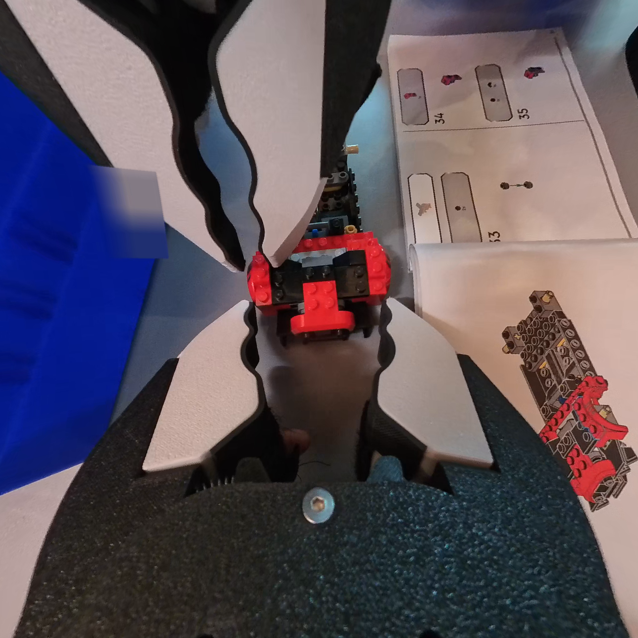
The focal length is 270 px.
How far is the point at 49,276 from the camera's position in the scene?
0.102 meters

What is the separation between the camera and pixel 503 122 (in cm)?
17.9

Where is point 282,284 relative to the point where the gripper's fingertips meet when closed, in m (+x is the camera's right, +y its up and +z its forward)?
(-0.018, 0.008, -0.010)

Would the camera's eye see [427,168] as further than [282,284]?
Yes

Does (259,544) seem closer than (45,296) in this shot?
Yes

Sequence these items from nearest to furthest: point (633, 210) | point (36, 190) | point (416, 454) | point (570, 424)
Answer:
point (416, 454), point (36, 190), point (570, 424), point (633, 210)

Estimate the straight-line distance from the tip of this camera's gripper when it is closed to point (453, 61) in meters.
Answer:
0.215

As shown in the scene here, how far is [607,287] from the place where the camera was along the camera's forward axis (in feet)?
0.425

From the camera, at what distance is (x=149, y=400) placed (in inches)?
2.98

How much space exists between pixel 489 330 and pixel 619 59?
0.773 ft

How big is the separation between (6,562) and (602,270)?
321mm

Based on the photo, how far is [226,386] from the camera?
0.260ft

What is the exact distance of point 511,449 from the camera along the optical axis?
62 mm

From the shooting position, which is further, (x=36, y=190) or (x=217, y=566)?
(x=36, y=190)

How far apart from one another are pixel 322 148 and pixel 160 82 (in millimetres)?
43

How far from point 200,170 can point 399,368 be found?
94mm

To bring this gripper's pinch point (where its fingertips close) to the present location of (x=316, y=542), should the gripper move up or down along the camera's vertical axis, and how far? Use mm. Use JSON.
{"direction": "down", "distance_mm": 46}

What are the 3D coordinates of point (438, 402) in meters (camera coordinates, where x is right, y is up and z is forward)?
(0.033, -0.023, 0.073)

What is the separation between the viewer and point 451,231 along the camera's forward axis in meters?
0.158

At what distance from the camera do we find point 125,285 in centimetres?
14.3

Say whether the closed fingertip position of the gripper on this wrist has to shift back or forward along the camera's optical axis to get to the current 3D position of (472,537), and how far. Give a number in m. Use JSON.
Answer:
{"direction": "back", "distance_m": 0.099}

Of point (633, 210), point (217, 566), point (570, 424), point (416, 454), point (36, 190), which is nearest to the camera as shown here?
point (217, 566)

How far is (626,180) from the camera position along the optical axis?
6.33 inches

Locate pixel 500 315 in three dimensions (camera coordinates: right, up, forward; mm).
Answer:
(87, 2, 128)

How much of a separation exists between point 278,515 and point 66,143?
14.6 centimetres

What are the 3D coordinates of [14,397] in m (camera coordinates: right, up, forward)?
(-0.108, -0.028, 0.095)

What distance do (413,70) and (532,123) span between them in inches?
3.65
